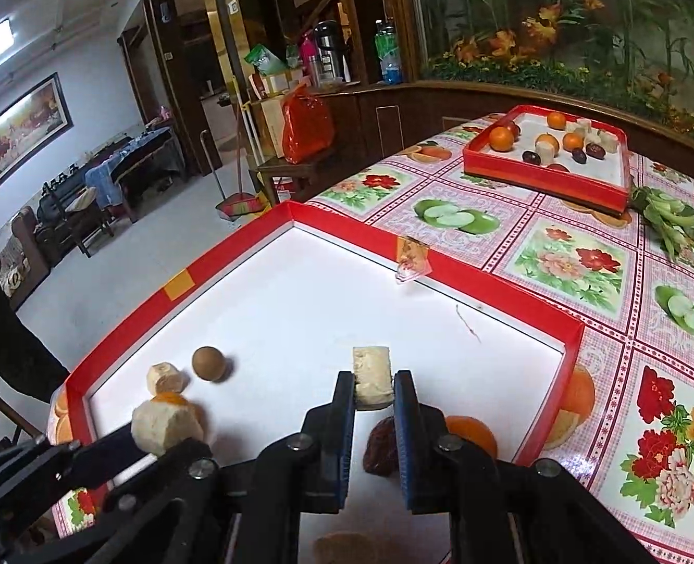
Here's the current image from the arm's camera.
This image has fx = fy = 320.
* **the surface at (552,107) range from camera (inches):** 33
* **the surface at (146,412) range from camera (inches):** 4
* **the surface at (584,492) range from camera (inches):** 2
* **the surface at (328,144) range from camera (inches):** 55
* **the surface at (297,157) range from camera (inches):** 52
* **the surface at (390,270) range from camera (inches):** 9
